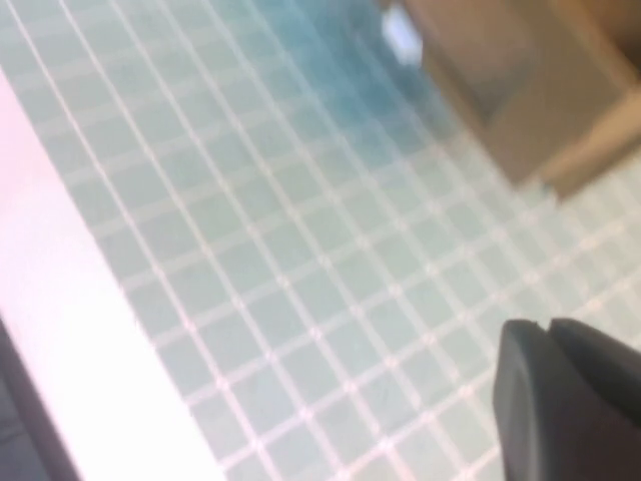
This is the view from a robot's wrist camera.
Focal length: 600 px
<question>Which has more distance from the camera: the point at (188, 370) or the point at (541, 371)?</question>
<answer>The point at (188, 370).</answer>
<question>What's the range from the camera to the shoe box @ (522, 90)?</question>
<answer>The camera is 0.350 meters from the shoe box @ (522, 90).</answer>
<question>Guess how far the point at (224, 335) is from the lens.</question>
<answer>Close to 0.423 meters.</answer>
